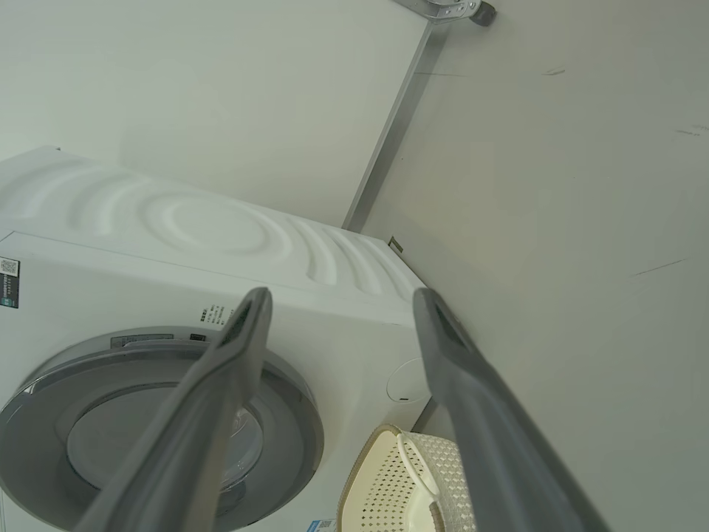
Q: How far into the scene is the spot at pixel (283, 199), counting from the camera? Report lengths in millimetres. Digits only.
A: 1018
Q: How much distance separates the camera from the spot at pixel (69, 188)? Report lengths in millimetres. Digits only.
A: 557
Q: how far away is the spot at pixel (151, 300) from the camera in this shot
Report lengths in millimetres. Digits only.
A: 435
Q: What is the distance between the spot at pixel (126, 118) and the spot at pixel (69, 188), measured point to point? Report lengths in millimetres. Digits only.
A: 338
Q: From this vantage point, how far off is the spot at pixel (434, 177)? Report lengths in millimetres. Digits only.
A: 889
